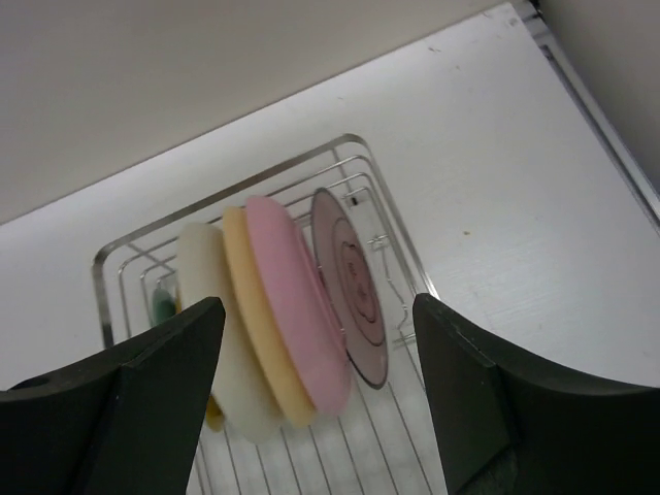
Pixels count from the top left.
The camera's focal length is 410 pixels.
How big is the pink plate at (x=307, y=324) along its longest side? No need to be exact. Say it as you would aloud.
Answer: Seventeen centimetres.
Guess how far the white plate at (x=241, y=392) is from the lens. No need to be exact. Say it as you would aloud.
Answer: Twenty-seven centimetres.
If you measured straight from the white plate at (x=241, y=392) to the yellow plate at (x=269, y=345) with a ruler, what would you get? No need to be exact. Say it as you would aloud.
Answer: Four centimetres.
